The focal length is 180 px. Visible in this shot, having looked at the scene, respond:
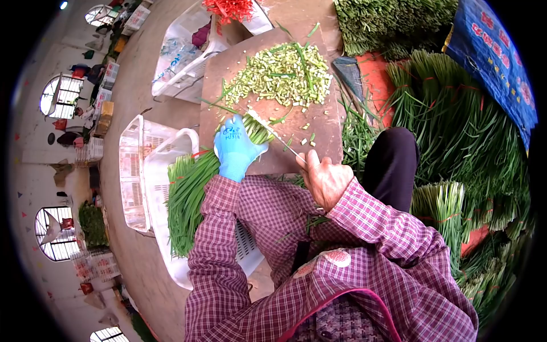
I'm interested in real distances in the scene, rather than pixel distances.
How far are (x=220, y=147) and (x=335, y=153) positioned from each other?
0.238m

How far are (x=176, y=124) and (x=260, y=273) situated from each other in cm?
115.5

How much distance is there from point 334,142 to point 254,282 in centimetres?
90.2

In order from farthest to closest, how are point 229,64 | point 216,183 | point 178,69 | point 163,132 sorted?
1. point 163,132
2. point 178,69
3. point 229,64
4. point 216,183

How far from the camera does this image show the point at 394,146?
310 millimetres

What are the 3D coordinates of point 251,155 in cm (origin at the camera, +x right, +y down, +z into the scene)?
(-4.8, -2.3, 35.1)

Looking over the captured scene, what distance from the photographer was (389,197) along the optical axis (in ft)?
1.079

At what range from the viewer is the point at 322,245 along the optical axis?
424mm

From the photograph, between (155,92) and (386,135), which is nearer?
(386,135)

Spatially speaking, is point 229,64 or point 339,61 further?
point 339,61

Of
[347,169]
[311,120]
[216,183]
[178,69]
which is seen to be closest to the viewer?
[347,169]

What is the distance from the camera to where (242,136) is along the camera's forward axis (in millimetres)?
340

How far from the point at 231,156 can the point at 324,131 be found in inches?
7.84

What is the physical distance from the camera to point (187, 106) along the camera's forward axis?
1.060 meters

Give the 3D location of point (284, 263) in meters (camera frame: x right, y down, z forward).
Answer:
(0.024, 0.266, 0.429)

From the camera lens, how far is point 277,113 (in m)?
0.407

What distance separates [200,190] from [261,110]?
250 millimetres

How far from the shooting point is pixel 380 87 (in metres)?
0.625

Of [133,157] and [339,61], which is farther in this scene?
[133,157]

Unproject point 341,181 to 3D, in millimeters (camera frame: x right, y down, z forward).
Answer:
(104, 23, 261)

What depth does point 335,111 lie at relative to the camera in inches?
13.51

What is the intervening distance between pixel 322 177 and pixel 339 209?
0.056 metres

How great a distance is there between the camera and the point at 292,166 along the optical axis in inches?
15.52
